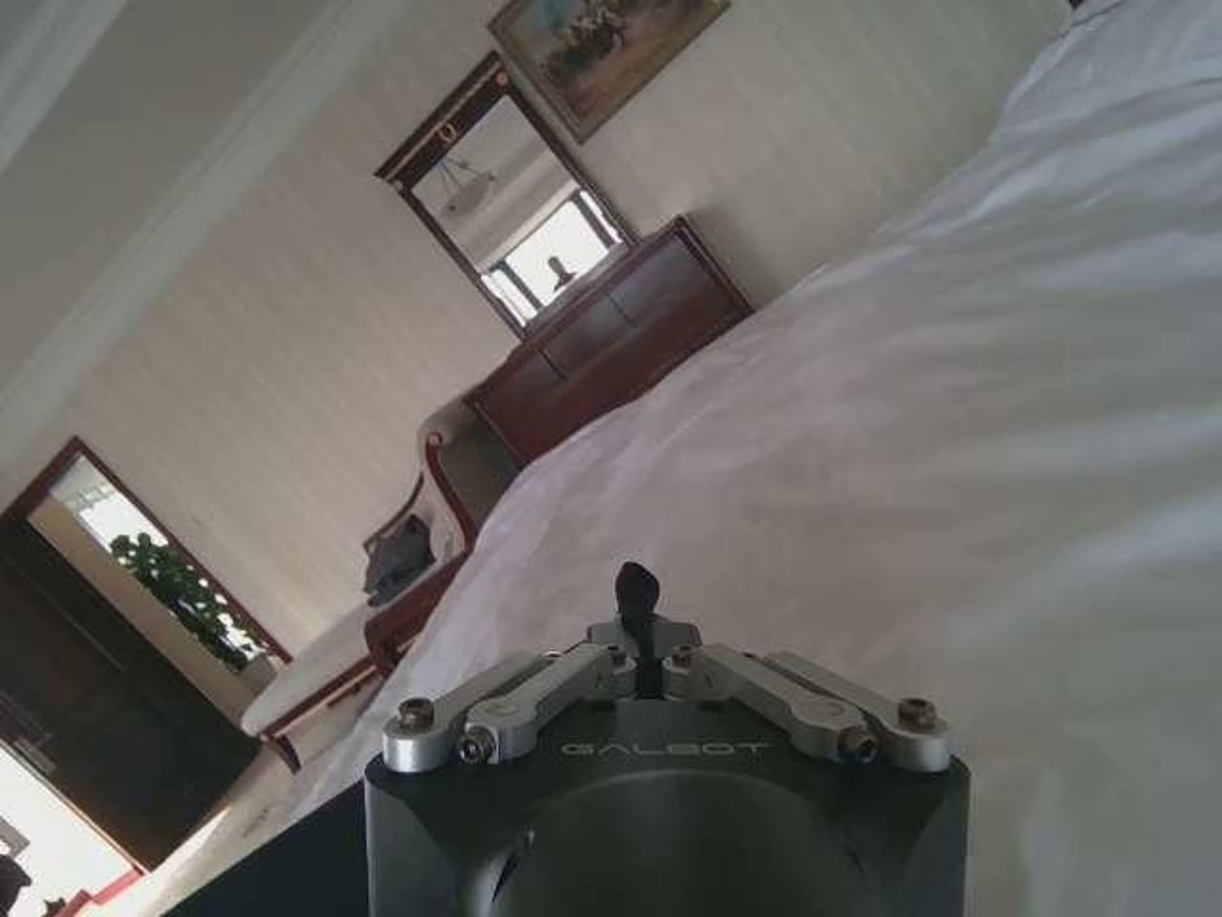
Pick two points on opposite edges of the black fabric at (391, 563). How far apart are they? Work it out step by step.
True size ≈ 39.2 cm
Edges: (365, 585), (429, 534)
Size in the image = √((429 − 365)² + (585 − 534)²) = 82 px
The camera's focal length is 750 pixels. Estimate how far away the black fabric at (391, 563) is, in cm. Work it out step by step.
Depth = focal length × true size / size in the image = 750 × 39.2 / 82 = 358.5 cm
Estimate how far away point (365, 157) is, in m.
3.339
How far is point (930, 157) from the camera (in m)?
2.994
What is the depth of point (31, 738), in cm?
383.3
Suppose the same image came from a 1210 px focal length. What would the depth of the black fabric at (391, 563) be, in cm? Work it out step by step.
Depth = focal length × true size / size in the image = 1210 × 39.2 / 82 = 578.4 cm
